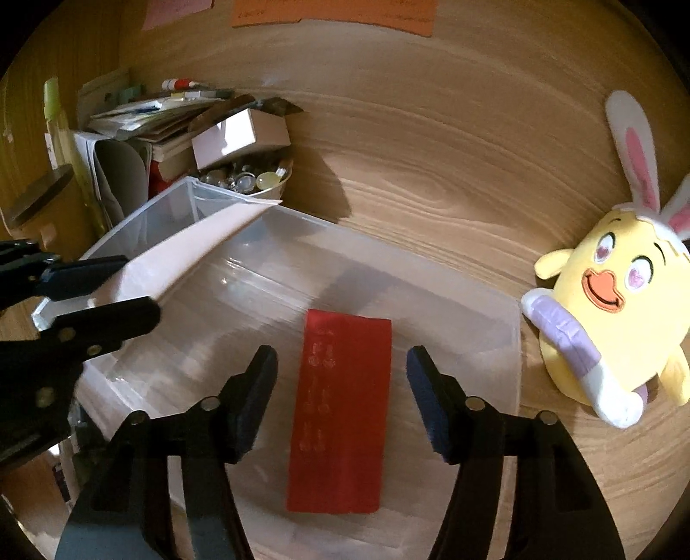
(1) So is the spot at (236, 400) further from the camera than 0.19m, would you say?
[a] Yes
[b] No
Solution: [b]
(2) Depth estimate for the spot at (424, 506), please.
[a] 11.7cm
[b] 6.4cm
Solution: [a]
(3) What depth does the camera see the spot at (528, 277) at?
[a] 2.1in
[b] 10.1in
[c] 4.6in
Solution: [b]
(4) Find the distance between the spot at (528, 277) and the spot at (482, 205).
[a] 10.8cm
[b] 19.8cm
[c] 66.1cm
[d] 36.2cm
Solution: [a]
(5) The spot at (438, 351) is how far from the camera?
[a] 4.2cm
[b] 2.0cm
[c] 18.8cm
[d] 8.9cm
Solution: [c]
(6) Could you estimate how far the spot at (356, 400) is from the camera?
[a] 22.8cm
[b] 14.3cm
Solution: [b]
